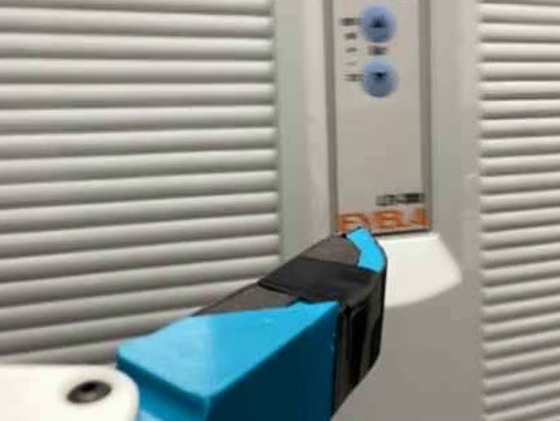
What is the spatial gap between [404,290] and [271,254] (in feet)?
0.178

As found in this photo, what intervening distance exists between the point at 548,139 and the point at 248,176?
0.416 feet

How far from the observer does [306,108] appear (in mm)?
211

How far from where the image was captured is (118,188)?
0.194 meters

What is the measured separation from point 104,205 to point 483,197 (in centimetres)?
14.4

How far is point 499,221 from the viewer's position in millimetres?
243

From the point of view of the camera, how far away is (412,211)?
0.758 ft

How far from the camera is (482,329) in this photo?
245 mm

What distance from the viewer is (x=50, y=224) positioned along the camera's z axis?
0.189 meters

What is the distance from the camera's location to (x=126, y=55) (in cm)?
19.1

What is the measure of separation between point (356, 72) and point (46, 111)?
0.107 meters

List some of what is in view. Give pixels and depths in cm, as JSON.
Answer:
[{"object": "control panel", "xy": [379, 150], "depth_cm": 22.4}]

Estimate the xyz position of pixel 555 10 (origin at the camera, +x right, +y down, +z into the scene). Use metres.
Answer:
(0.110, -0.080, 0.241)

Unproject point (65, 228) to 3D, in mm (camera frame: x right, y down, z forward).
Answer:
(-67, 6, 192)

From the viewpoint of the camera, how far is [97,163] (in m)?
0.191
